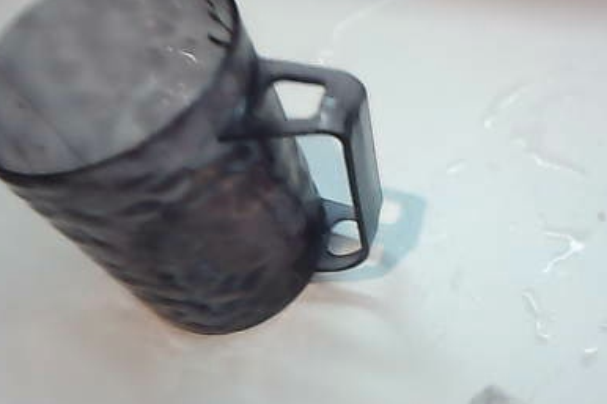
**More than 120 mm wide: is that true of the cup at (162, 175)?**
nope

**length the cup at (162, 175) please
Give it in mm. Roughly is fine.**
122

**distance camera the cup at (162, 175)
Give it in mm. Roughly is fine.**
167

